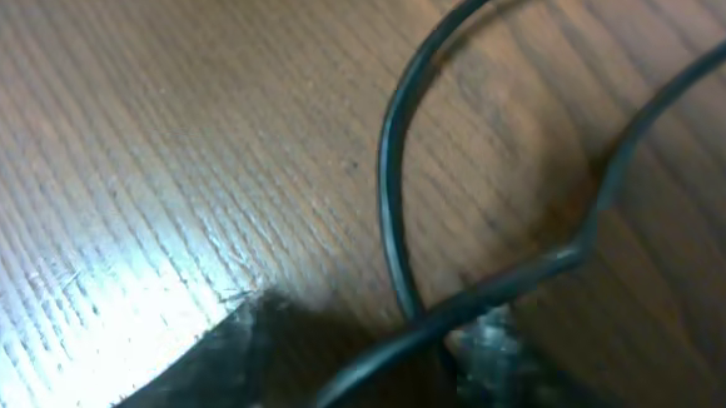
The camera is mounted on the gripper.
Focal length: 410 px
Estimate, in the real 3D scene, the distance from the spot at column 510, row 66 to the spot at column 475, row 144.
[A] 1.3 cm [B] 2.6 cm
[B]
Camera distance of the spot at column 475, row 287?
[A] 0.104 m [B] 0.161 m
[A]
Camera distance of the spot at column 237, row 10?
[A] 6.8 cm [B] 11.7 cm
[B]
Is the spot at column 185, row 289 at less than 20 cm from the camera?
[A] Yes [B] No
[A]
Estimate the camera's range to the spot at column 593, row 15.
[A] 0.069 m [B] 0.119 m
[B]
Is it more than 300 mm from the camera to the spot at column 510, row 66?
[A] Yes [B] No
[B]
